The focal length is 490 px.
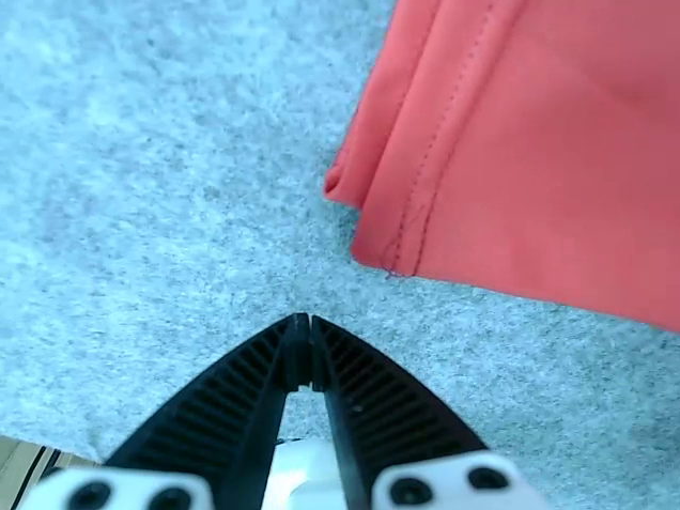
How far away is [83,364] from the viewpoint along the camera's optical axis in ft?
0.573

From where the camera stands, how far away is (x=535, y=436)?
0.219 m

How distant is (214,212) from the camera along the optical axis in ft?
0.455

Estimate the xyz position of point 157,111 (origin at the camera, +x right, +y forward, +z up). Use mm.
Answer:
(-45, 120, 36)

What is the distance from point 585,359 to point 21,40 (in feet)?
0.671

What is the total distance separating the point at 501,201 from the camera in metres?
0.142

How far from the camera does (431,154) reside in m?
0.131

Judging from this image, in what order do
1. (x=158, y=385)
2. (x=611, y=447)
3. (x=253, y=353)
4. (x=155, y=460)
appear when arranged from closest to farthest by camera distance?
(x=155, y=460) < (x=253, y=353) < (x=158, y=385) < (x=611, y=447)

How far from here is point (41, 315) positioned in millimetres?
160

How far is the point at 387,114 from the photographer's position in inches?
4.87

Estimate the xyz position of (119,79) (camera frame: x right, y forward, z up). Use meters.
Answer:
(-0.053, 0.115, 0.042)

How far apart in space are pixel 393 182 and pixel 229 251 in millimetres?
54

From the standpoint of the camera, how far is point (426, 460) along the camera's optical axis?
0.080 meters

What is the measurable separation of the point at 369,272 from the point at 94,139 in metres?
0.086

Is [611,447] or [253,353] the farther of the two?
[611,447]

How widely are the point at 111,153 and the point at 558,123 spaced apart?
0.117 m

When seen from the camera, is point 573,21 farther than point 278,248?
No

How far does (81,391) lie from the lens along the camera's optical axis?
0.184 metres

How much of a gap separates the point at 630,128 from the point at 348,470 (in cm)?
11.3

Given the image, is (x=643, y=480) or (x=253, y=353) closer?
(x=253, y=353)

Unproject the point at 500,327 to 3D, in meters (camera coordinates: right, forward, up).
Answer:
(0.057, 0.174, -0.026)

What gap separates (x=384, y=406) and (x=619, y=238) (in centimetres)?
10.3

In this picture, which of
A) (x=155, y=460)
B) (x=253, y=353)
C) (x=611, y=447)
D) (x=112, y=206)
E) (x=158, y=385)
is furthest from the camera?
(x=611, y=447)
